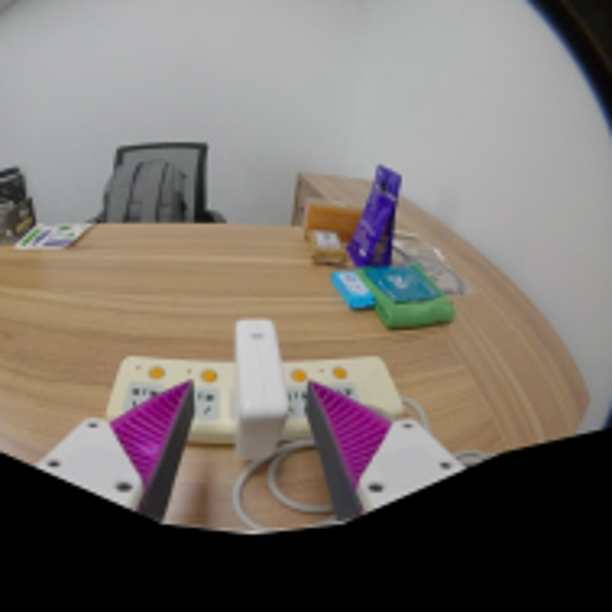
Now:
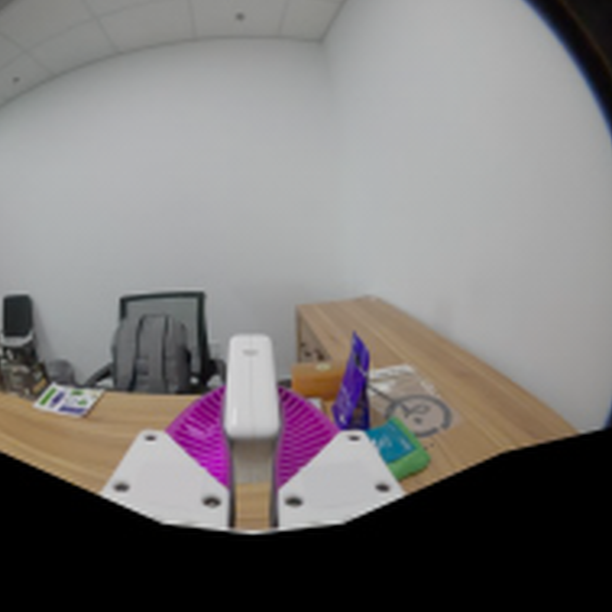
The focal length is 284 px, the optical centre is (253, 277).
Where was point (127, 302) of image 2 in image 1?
[124, 153]
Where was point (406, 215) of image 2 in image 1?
[422, 109]
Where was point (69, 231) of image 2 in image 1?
[67, 96]
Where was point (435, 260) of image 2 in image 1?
[447, 154]
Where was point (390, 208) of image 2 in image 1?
[406, 101]
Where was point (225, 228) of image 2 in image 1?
[232, 92]
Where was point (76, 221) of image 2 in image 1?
[76, 86]
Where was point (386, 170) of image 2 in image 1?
[408, 67]
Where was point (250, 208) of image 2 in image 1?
[262, 77]
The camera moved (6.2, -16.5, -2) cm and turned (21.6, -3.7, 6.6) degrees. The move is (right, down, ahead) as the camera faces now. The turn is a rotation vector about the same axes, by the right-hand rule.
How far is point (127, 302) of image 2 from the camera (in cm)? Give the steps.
Same point in image 1: (124, 153)
Lens distortion: too large to triangulate
Depth by eye ≈ 121.6 cm
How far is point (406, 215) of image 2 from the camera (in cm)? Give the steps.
Same point in image 1: (422, 109)
Lens distortion: too large to triangulate
Depth by eye ≈ 106.0 cm
